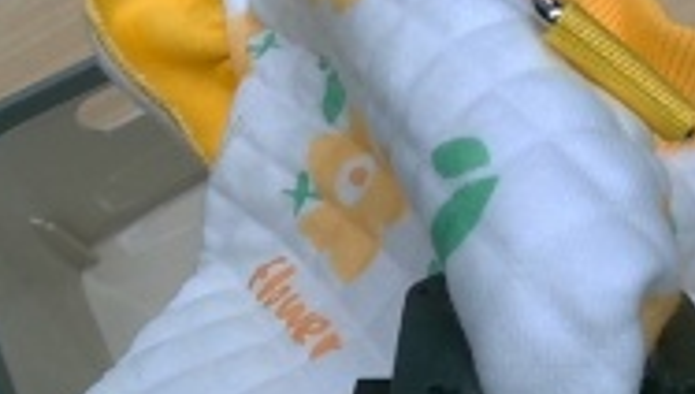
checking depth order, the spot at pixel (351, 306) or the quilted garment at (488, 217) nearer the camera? the quilted garment at (488, 217)
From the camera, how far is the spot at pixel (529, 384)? 0.077 meters
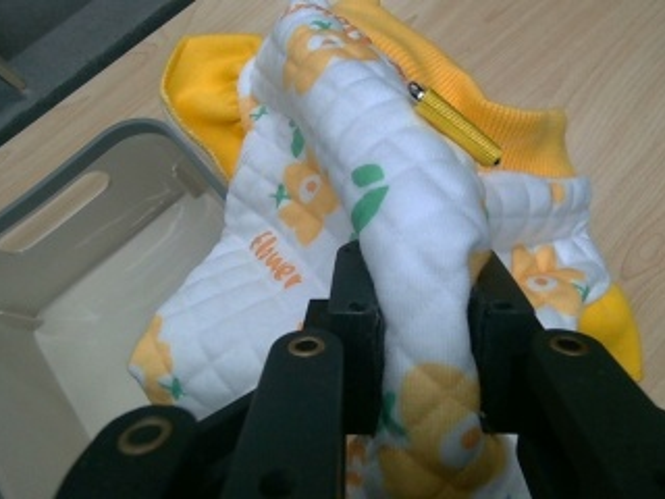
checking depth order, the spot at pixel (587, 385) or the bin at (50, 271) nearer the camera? the spot at pixel (587, 385)
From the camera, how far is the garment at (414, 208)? 0.083 meters
